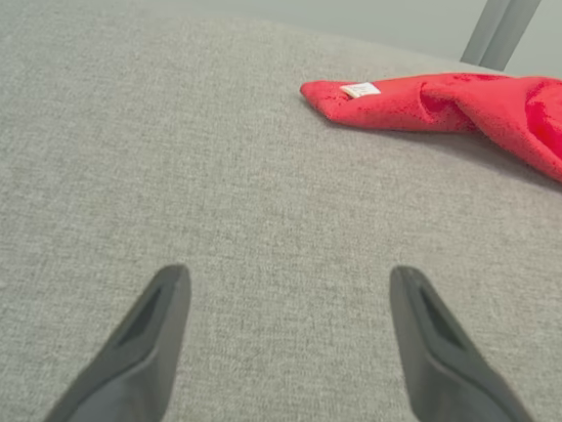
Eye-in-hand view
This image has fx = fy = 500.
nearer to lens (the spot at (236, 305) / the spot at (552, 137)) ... the spot at (236, 305)
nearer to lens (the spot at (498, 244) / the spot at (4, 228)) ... the spot at (4, 228)
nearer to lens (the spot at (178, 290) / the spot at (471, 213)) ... the spot at (178, 290)
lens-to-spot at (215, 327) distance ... 175 mm
